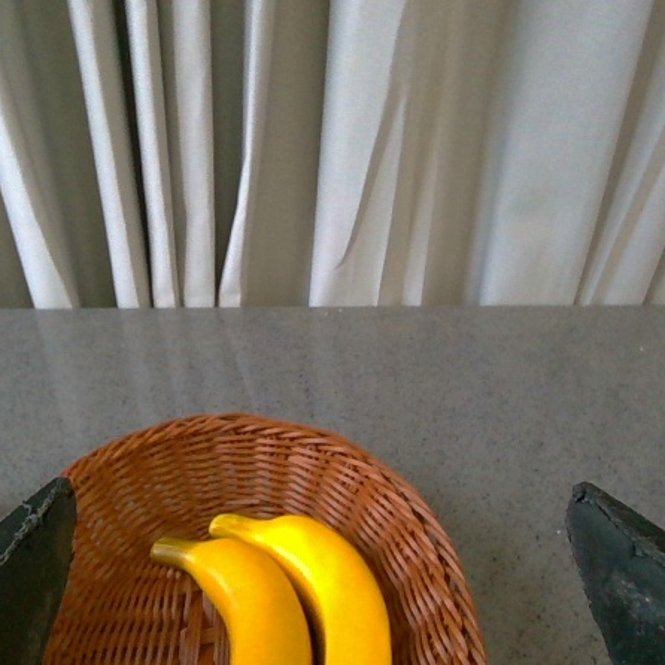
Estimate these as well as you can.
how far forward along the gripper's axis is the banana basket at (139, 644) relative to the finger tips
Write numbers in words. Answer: Twelve centimetres.
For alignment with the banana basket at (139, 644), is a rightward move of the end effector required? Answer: No.
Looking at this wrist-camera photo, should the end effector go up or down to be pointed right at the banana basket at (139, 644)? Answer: Down.
